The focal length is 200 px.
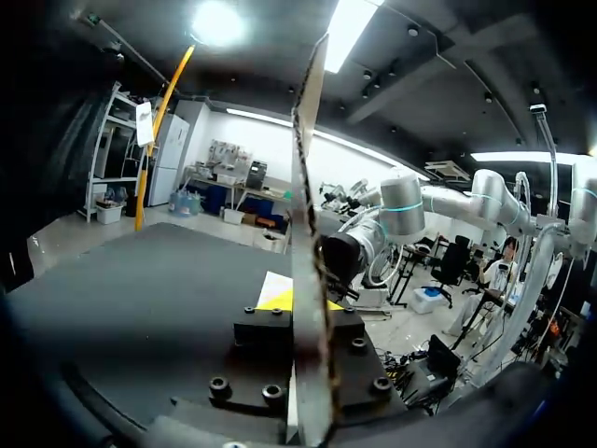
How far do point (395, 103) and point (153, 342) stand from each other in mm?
4348

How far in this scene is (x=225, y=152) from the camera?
4542mm

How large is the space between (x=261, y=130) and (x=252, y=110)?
1.935 ft

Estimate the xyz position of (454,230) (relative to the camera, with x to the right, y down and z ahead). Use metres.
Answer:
(4.722, 0.336, 4.656)

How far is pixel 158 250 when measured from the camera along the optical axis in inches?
16.98

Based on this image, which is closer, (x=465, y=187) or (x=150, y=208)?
(x=150, y=208)

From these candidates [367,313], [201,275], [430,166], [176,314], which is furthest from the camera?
[430,166]

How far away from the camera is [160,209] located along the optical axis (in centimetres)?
319.8

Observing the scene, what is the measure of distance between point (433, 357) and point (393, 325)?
1.06 meters

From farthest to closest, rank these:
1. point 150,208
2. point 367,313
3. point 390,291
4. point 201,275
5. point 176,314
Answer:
1. point 150,208
2. point 390,291
3. point 367,313
4. point 201,275
5. point 176,314

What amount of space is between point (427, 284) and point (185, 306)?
167.19 inches

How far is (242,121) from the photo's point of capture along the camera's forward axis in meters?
4.51

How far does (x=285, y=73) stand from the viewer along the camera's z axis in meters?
3.09

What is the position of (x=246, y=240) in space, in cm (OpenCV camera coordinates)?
(-87.3, 34.8, 313.7)

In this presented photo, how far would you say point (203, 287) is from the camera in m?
0.37

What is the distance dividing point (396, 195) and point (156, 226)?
0.77m

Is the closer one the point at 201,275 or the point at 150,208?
the point at 201,275

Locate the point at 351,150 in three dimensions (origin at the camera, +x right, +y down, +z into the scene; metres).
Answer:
(1.359, -1.817, 4.902)

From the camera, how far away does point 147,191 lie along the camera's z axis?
117.92 inches

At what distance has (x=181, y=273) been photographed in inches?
14.91

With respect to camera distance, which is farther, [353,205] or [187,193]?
[187,193]

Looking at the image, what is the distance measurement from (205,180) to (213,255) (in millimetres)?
4087

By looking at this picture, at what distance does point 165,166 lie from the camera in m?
3.28
